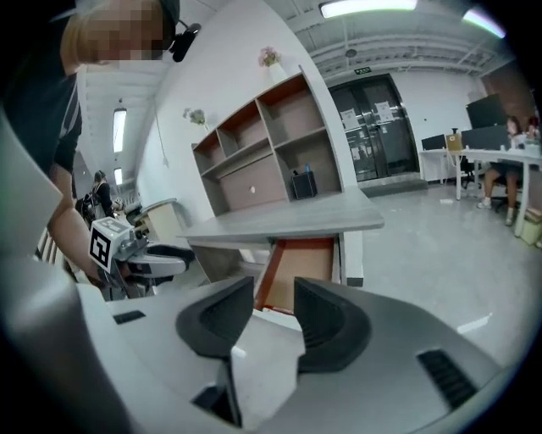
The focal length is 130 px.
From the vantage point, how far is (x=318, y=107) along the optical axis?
41.3 centimetres

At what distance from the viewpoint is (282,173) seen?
1.909 feet

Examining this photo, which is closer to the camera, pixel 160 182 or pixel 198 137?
pixel 198 137

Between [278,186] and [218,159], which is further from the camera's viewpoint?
[218,159]

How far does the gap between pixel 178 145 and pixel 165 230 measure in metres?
0.909

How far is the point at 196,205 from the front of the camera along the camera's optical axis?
1248mm

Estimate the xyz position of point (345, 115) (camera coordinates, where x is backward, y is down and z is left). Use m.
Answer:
(-1.996, -2.039, -1.528)

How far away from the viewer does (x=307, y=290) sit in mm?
85

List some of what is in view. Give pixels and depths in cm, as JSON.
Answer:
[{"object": "drawer", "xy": [306, 258], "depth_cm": 33.9}]

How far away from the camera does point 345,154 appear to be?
52.8cm

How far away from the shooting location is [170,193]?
1515 mm

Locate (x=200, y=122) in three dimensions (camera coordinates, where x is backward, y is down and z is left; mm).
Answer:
(-716, -656, 502)

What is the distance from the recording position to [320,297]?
0.232ft

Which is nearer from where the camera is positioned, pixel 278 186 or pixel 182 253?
pixel 182 253

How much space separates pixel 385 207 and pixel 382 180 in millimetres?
810

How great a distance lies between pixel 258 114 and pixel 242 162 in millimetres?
287

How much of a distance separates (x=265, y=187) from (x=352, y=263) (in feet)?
2.448

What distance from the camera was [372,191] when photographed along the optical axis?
211.4cm
